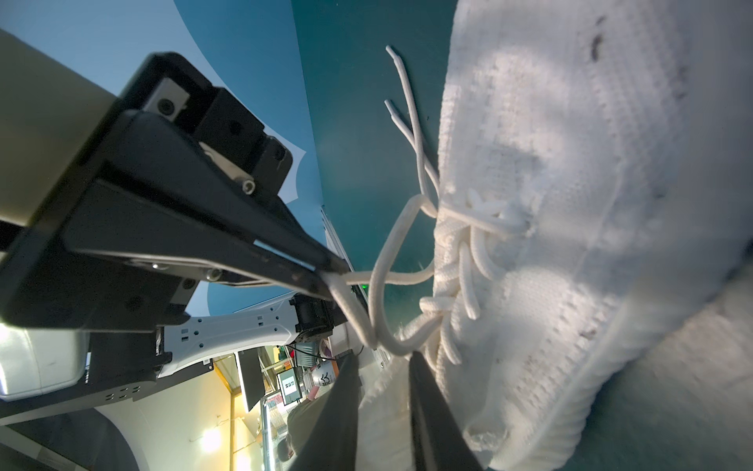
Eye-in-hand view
Gripper-to-shoe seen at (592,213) alignment offset, please. Report lengths in meters. Return JSON. Use signs: + is left and down.
=> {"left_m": -0.058, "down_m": -0.056}
Gripper-to-crossed lacing alignment offset, please. Report lengths in meters. Return JSON. Count left and down as positive.
=> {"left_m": -0.035, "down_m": -0.043}
How far forward until the jaws are level with the crossed lacing, in meters? Return JSON.
=> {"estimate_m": 0.024}
